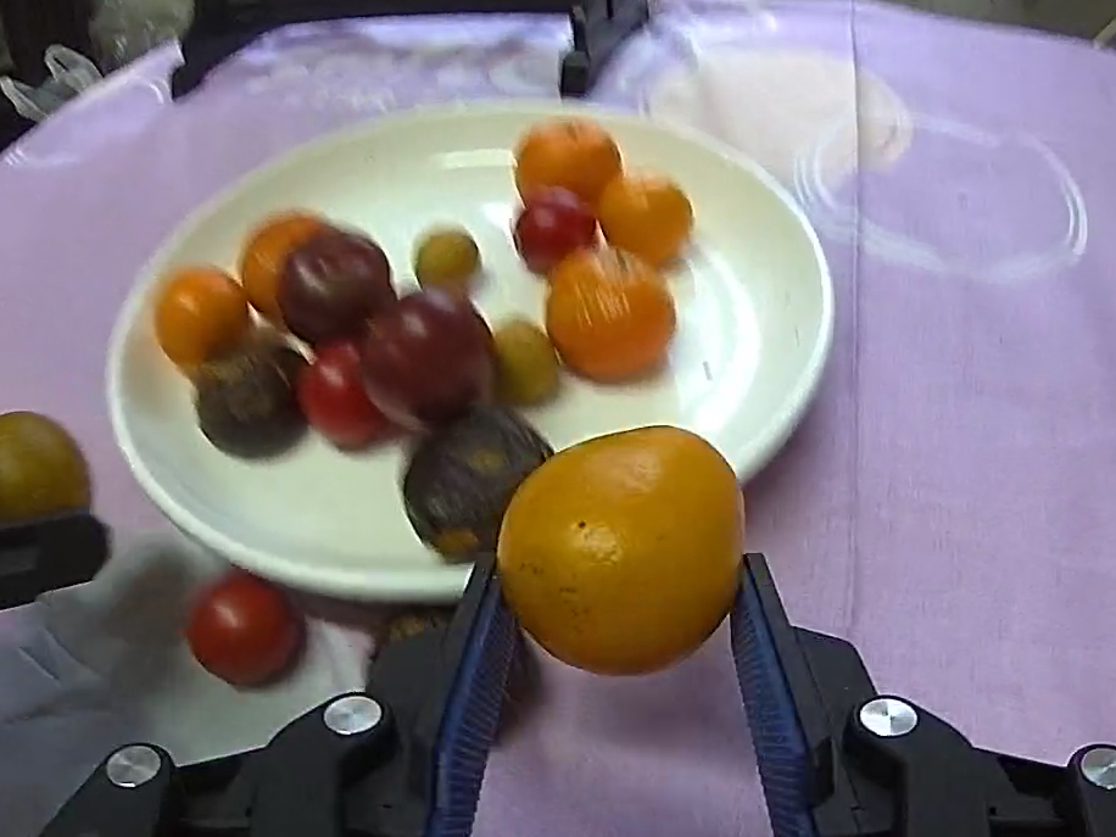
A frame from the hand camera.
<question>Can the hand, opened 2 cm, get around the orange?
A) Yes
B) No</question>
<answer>B</answer>
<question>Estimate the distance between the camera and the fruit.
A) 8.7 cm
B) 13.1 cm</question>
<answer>B</answer>
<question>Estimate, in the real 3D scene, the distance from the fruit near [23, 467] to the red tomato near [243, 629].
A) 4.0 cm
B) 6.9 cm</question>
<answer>B</answer>
